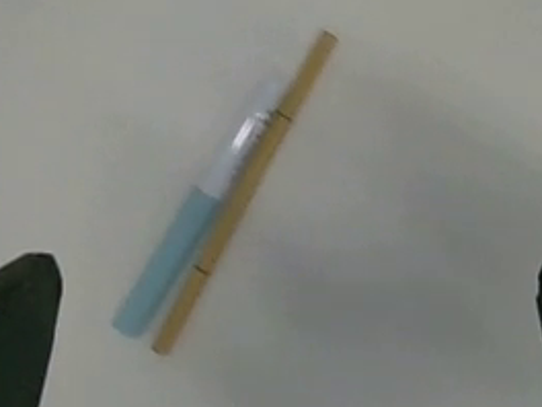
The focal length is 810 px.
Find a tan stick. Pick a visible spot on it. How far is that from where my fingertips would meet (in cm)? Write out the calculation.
Where the fingertips would meet: at (297, 273), depth ≈ 14.9 cm
Tan stick: at (237, 206), depth ≈ 34.2 cm
Ahead = object depth - fingertip depth = 34.2 - 14.9 = 19.3 cm
Right of the fingertips ≈ -2.9 cm
Down from the fingertips ≈ 0.0 cm
Total distance = √(ahead² + right² + down²) = √(19.3² + (-2.9)² + 0.0²) = 19.5 cm
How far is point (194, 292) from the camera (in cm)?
34.1
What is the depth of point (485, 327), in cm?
30.1
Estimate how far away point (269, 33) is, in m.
0.356
